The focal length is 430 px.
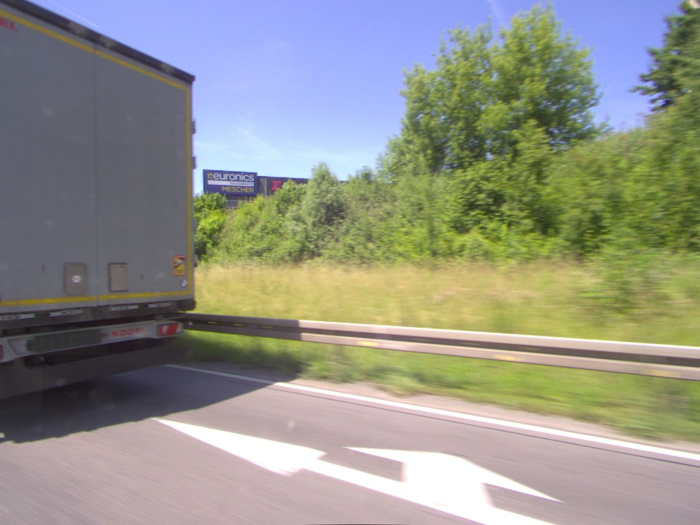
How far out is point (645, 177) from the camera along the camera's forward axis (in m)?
16.1

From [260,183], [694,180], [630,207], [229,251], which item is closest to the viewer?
[694,180]

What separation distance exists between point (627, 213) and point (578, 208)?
1810mm

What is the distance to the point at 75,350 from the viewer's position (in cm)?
417

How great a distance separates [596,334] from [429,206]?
55.7ft

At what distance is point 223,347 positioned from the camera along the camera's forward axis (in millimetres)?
7737

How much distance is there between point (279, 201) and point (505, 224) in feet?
59.6

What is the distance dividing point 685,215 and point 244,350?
614 inches

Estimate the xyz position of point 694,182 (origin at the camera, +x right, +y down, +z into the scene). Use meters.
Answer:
(11.52, -2.58, 14.31)

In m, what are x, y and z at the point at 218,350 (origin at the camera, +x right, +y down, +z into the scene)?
(-2.33, 1.50, 7.60)

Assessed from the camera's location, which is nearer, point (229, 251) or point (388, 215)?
point (388, 215)

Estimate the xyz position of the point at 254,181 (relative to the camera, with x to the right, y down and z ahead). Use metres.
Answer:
(-13.07, -10.61, 59.19)

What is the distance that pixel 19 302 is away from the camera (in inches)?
143

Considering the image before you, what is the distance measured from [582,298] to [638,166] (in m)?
14.3

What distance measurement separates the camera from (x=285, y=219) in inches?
1208

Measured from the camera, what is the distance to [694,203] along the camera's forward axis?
47.9ft

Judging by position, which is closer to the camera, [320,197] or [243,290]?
[243,290]

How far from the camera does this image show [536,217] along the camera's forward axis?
19.1 meters

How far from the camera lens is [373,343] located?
5773 millimetres

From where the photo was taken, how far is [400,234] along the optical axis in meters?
22.9

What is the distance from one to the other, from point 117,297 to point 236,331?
302cm

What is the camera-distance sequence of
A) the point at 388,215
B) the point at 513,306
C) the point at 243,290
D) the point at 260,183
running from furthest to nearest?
the point at 260,183, the point at 388,215, the point at 243,290, the point at 513,306

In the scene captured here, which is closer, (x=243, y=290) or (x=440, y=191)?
(x=243, y=290)
